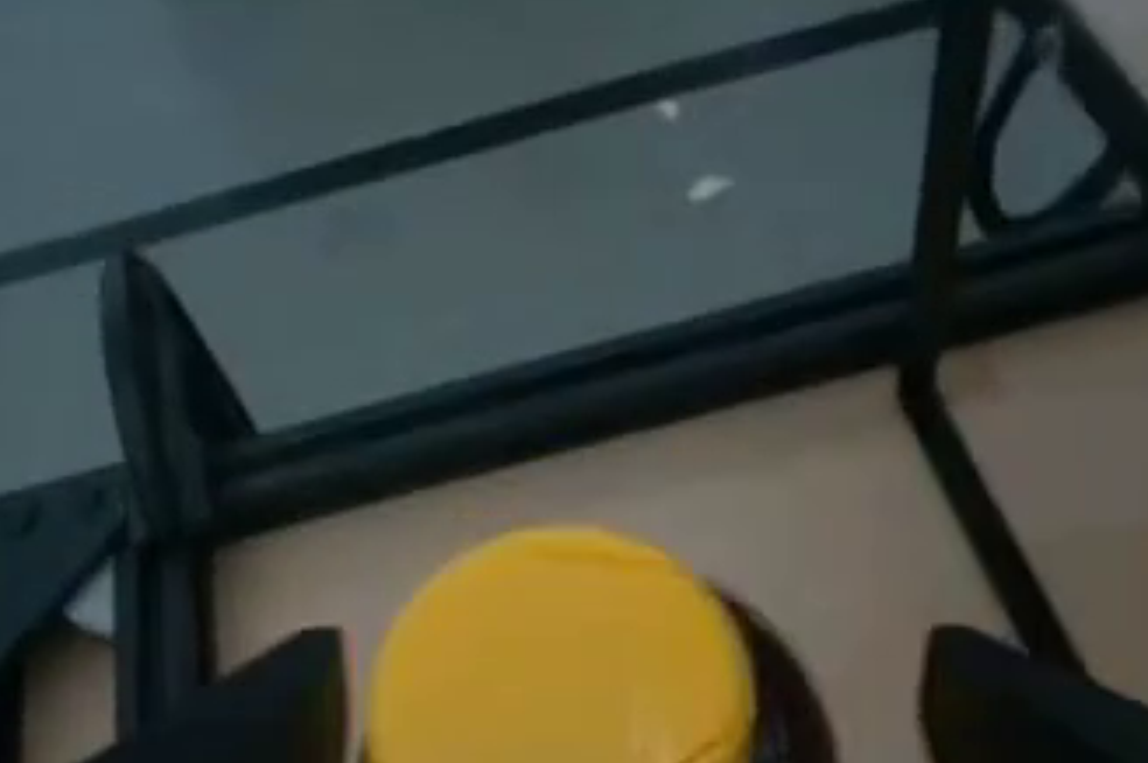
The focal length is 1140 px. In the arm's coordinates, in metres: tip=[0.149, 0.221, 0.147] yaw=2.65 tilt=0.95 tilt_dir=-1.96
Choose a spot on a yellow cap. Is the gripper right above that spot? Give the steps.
Yellow cap: pixel (561, 684)
Going straight down, the gripper lands at: (639, 684)
Gap right in the picture ≈ -0.005 m
Gap up in the picture ≈ -0.005 m
Picture right, in the arm's axes = (cos(yaw), sin(yaw)) = (cos(2.65), sin(2.65)) = (-0.882, 0.472)
Picture up, in the arm's axes = (-sin(yaw), cos(yaw)) = (-0.472, -0.882)
Move = gap right × picture right + gap up × picture up = -0.005 × (-0.882, 0.472) + (-0.005) × (-0.472, -0.882) = (0.007, 0.002) m
Target = tip + move = (0.149, 0.221) + (0.007, 0.002) = (0.156, 0.223) m
Distance to move = √(0.007² + 0.002²) = 0.007 m
Lined up (within 0.02 m)? 0.007 < 0.02, so yes
